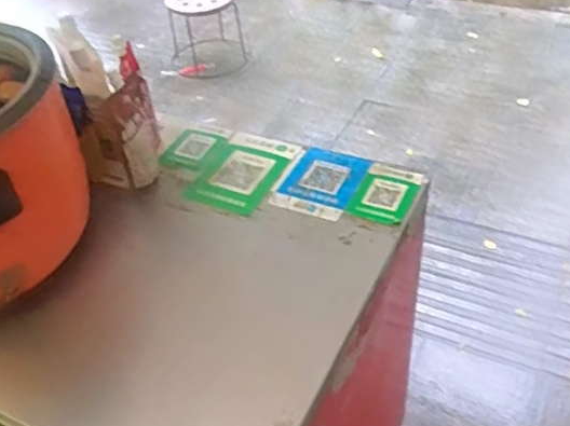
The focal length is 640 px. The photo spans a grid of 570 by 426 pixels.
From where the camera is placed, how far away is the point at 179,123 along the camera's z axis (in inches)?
46.97

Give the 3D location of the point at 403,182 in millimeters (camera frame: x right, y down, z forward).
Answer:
(177, -45, 958)

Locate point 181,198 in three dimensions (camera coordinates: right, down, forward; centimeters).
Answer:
(-15.7, -2.1, 96.6)

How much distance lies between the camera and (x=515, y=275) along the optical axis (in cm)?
201.7

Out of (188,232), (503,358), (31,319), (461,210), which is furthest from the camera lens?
(461,210)

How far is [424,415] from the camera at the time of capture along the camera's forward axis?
5.313ft

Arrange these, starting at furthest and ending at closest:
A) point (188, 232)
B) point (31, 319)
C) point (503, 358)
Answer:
point (503, 358) > point (188, 232) > point (31, 319)

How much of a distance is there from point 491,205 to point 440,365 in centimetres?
75.7

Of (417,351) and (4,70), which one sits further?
(417,351)

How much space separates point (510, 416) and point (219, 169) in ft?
3.56

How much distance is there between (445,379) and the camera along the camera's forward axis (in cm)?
170.9

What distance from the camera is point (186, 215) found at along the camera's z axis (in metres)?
0.93

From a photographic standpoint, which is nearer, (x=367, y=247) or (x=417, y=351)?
(x=367, y=247)

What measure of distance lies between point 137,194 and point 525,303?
1.38 m

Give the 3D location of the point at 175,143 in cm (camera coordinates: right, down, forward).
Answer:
(-19.0, -11.9, 110.2)

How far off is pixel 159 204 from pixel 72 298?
200mm

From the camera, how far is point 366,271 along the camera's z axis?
834 mm

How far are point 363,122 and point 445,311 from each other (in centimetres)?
116.1

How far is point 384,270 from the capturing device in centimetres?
84.7

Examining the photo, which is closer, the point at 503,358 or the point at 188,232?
the point at 188,232

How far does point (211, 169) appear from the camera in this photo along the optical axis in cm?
103.8

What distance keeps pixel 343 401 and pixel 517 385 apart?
3.430ft

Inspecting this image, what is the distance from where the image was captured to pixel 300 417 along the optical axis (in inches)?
27.00
